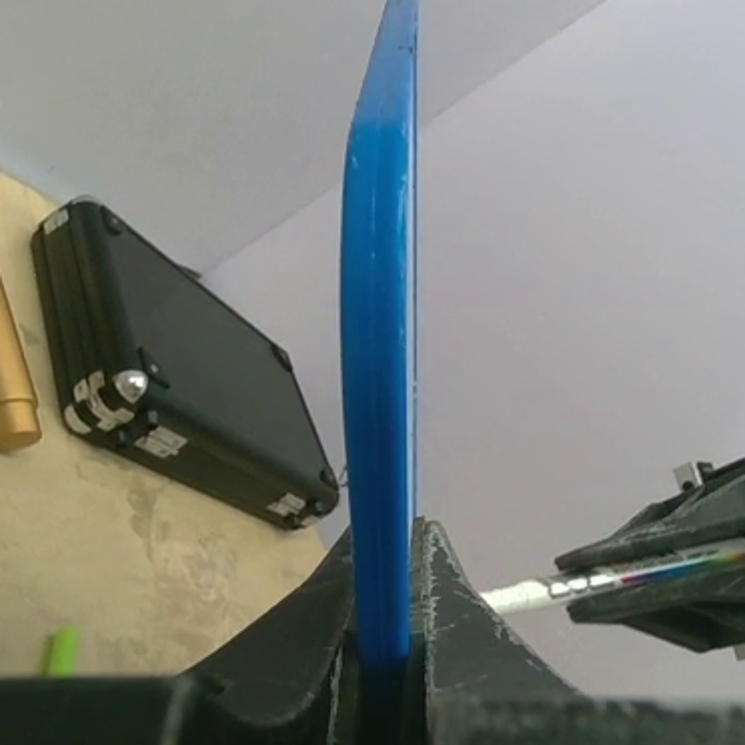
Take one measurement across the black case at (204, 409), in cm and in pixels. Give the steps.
True size ≈ 31.4 cm
Opposite edges: (39, 279), (329, 509)
Apparent size = √((329 - 39)² + (509 - 279)²) = 370 px
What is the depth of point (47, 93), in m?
0.626
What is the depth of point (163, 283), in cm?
63.7
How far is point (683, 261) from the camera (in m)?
0.828
